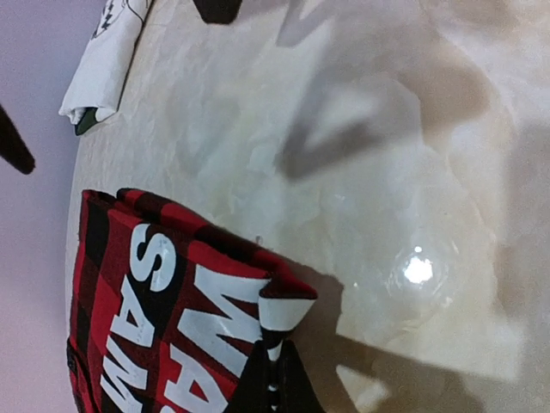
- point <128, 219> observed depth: 138 mm
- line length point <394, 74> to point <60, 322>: 589 mm
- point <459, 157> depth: 74 mm
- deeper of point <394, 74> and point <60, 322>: point <60, 322>
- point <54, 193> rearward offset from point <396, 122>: 311 mm
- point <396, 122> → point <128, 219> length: 130 mm
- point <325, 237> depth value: 102 mm
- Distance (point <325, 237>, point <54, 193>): 488 mm
